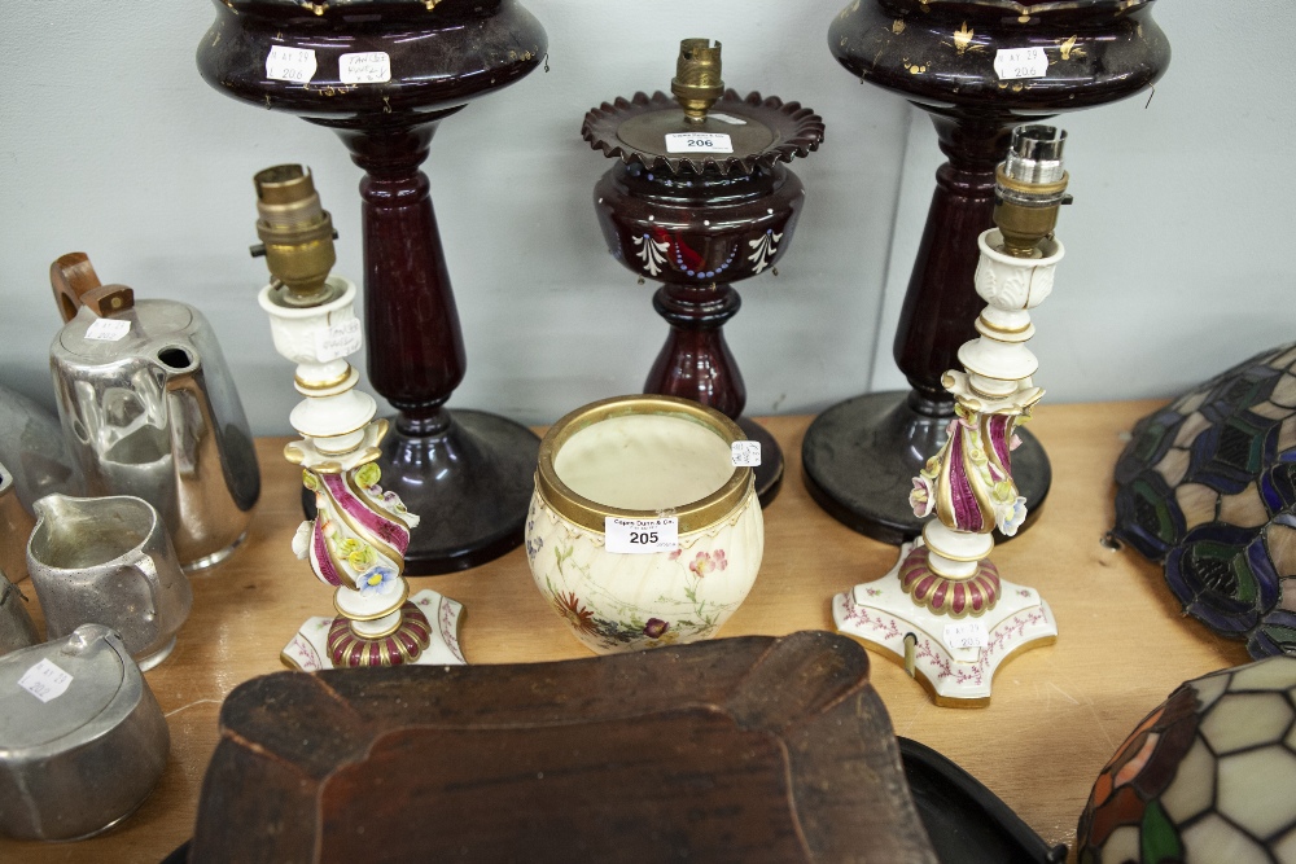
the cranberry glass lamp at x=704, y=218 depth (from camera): 29.8 inches.
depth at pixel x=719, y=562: 27.7 inches.
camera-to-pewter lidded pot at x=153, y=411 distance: 31.2 inches.
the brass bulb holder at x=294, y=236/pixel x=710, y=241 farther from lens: Pixel x=710, y=241.
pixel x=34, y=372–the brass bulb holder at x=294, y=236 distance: 16.3 inches.
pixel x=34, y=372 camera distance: 37.1 inches.
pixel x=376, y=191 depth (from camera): 30.8 inches.
